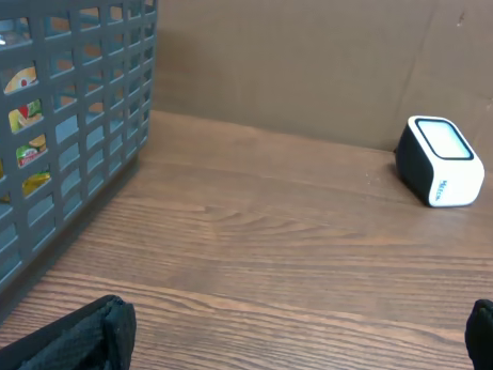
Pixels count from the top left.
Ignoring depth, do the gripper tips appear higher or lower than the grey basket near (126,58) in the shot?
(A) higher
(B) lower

(B)

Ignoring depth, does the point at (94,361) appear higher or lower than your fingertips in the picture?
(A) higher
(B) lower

(B)

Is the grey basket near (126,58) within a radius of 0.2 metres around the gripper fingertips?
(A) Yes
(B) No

(B)

